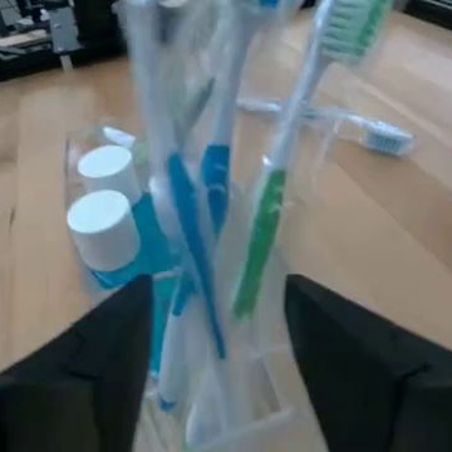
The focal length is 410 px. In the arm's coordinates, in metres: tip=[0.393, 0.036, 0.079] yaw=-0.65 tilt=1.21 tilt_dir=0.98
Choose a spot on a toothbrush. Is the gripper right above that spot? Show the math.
Toothbrush: at (347, 19)
Where the gripper would land: (229, 325)
Error right in the image ≈ 0.041 m
Error up in the image ≈ 0.047 m
Image right, in the arm's axes = (cos(yaw), sin(yaw)) = (cos(-0.65), sin(-0.65)) = (0.796, -0.605)
Image up, in the arm's axes = (-sin(yaw), cos(yaw)) = (0.605, 0.796)
Move = error right × image right + error up × image up = 0.041 × (0.796, -0.605) + 0.047 × (0.605, 0.796) = (0.061, 0.013) m
Goal = tip + move = (0.393, 0.036) + (0.061, 0.013) = (0.454, 0.049) m
Distance to move = √(0.061² + 0.013²) = 0.062 m
Lined up (within 0.02 m)? 0.062 ≥ 0.02, so no
